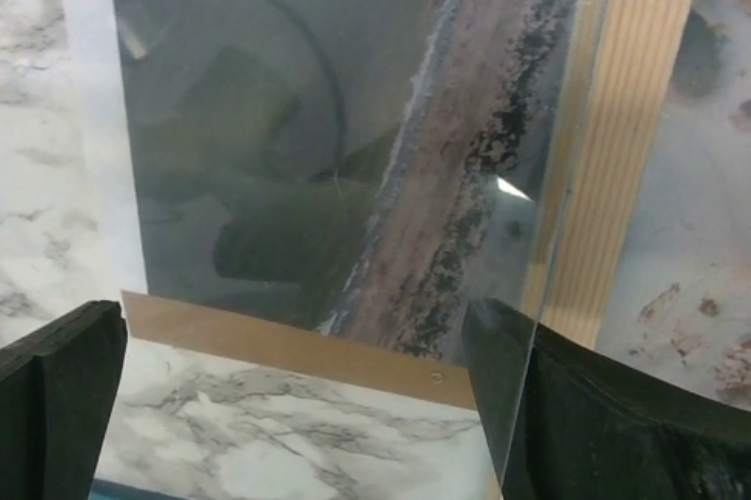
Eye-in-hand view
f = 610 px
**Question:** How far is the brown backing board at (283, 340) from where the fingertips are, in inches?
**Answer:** ~2.8in

